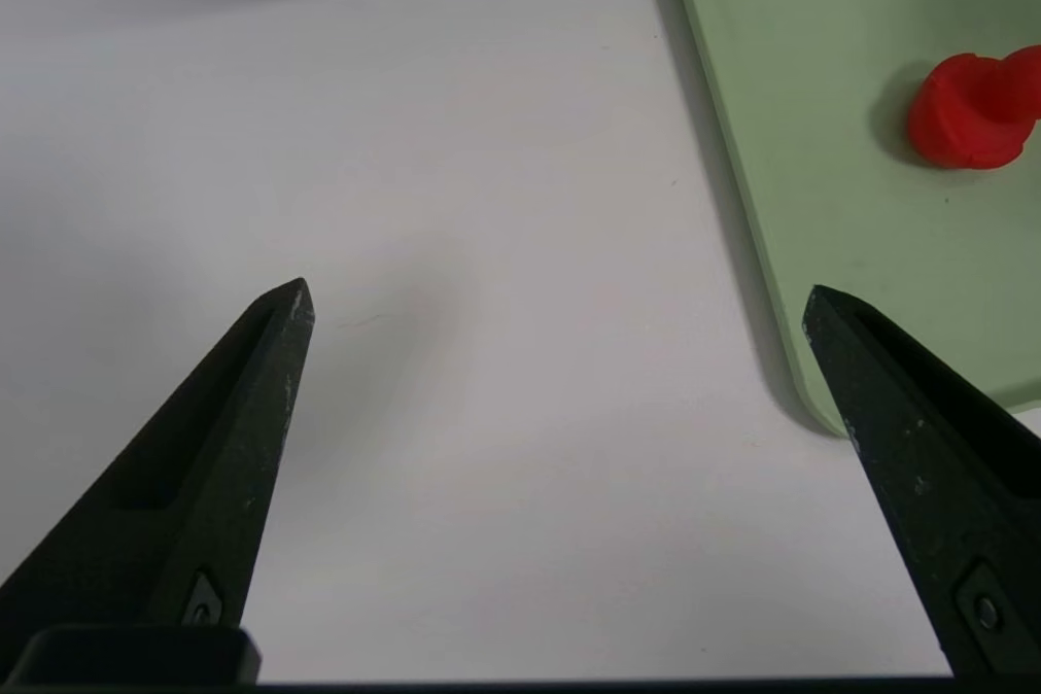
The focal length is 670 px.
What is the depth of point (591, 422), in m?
0.245
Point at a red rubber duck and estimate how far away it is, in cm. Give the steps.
Position in the image: (984, 98)
Edge pixels: (987, 58), (1000, 166)
Size in pixels = √((1000 - 987)² + (166 - 58)²) = 109 px
True size ≈ 4.0 cm
Distance from the camera = focal length × true size / size in pixels = 670 × 4.0 / 109 = 24.6 cm
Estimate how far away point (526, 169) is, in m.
0.254
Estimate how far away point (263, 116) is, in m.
0.248
